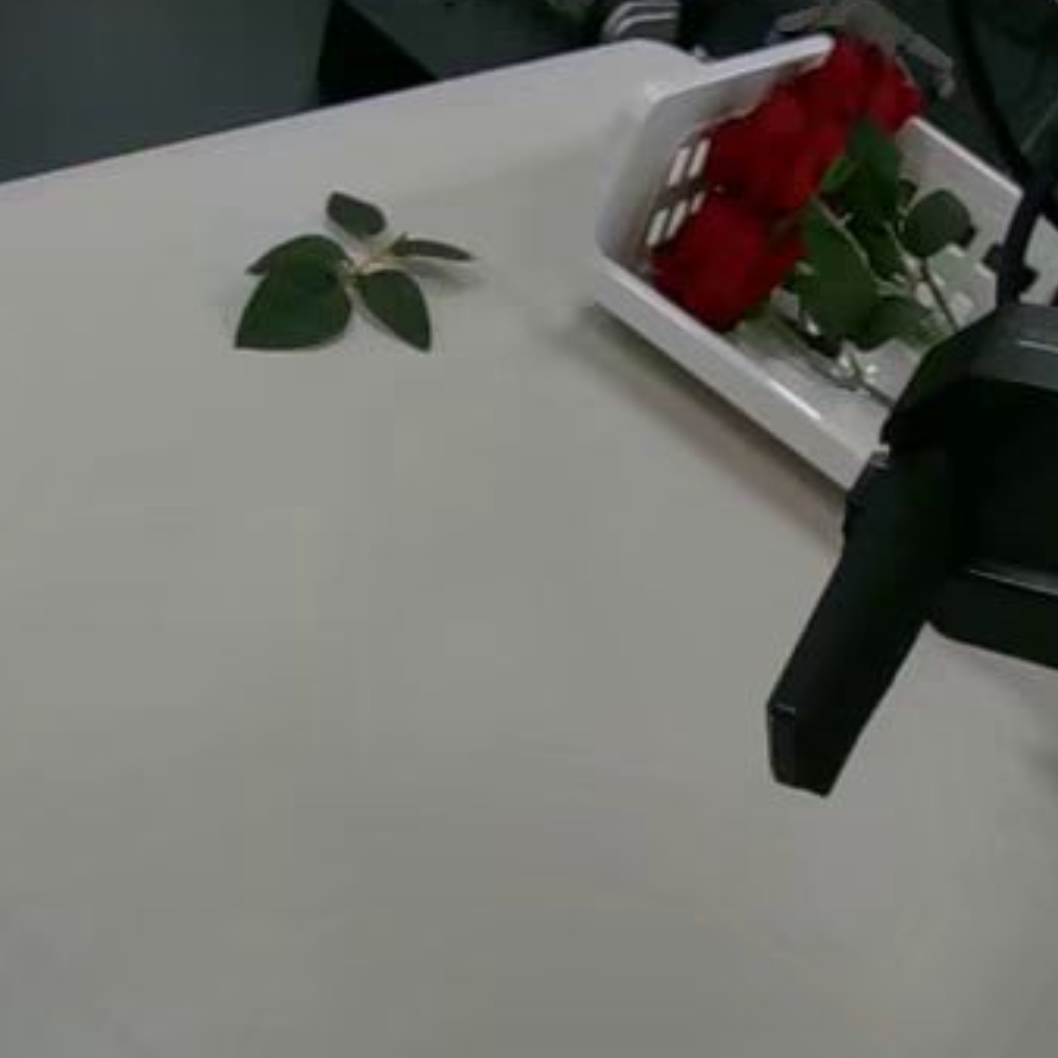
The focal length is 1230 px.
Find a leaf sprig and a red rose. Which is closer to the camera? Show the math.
Leaf sprig: at (298, 292), depth ≈ 60.5 cm
Red rose: at (721, 264), depth ≈ 68.6 cm
Compare the depths: 60.5 < 68.6
Answer: leaf sprig
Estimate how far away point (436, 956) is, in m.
0.420
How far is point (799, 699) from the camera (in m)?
0.188
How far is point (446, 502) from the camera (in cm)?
56.3
